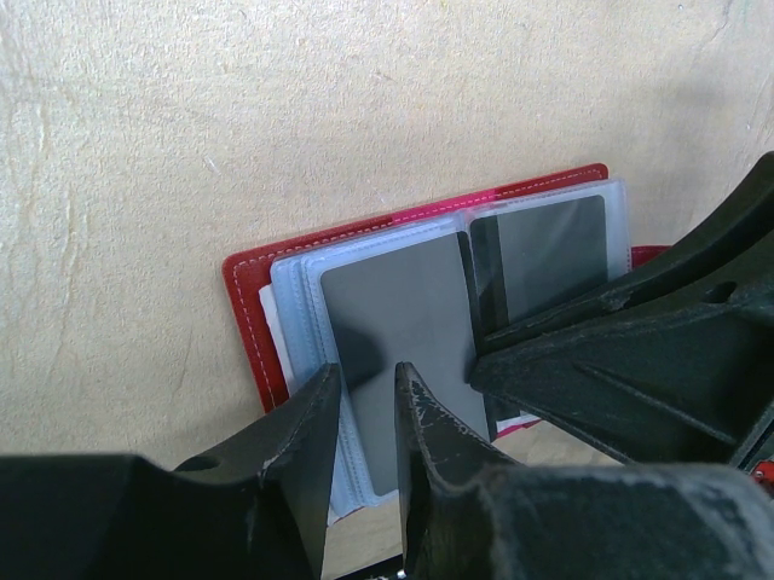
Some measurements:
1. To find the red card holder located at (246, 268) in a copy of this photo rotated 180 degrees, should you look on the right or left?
Right
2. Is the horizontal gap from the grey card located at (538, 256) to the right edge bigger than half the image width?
No
